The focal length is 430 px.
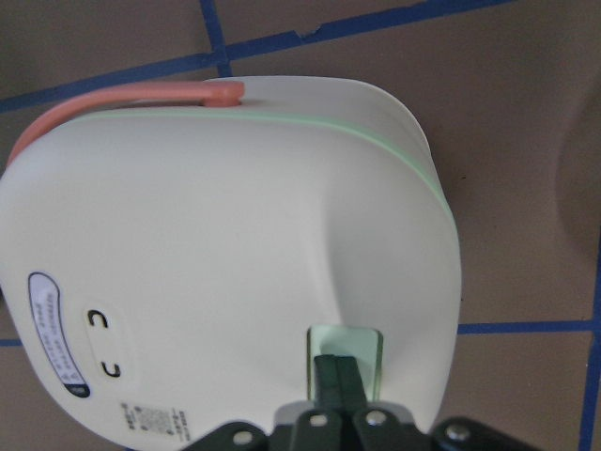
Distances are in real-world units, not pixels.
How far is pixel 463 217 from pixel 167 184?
0.756 feet

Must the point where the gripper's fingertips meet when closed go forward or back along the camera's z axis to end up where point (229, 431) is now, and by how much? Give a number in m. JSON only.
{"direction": "back", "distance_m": 0.054}

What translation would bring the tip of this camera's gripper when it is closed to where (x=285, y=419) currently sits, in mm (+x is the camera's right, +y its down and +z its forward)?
(-18, 8, -10)

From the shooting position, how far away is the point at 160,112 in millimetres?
161

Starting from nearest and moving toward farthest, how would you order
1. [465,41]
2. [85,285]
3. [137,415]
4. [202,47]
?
[85,285]
[137,415]
[465,41]
[202,47]

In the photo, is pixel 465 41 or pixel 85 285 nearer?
pixel 85 285

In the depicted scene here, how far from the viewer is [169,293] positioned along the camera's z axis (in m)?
0.157

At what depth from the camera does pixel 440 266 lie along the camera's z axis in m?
0.152

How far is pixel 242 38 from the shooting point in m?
0.288

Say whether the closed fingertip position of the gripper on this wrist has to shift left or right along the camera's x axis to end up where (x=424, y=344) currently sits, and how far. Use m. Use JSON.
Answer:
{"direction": "right", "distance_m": 0.033}

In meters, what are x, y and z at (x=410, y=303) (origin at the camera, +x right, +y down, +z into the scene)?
(0.037, 0.028, 0.152)

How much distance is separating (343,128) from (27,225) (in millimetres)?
121

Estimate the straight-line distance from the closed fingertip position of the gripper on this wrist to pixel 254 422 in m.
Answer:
0.041

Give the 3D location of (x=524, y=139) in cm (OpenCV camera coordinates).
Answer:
(14.1, -5.4, 28.0)

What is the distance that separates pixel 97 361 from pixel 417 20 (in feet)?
0.826

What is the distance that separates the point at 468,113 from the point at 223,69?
167mm

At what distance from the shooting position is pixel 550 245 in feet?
1.009

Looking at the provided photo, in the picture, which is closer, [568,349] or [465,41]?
[465,41]

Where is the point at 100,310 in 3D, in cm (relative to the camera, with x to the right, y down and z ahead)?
(-8.0, 3.4, 16.8)

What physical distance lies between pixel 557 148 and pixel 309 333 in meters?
0.222

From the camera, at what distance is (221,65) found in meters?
0.298

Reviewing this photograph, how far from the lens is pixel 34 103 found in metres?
0.340

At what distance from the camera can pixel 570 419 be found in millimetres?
370

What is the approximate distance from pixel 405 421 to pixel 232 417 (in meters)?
0.079

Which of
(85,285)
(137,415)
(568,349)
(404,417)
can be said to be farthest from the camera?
(568,349)

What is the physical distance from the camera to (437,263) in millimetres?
151

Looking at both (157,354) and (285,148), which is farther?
(157,354)
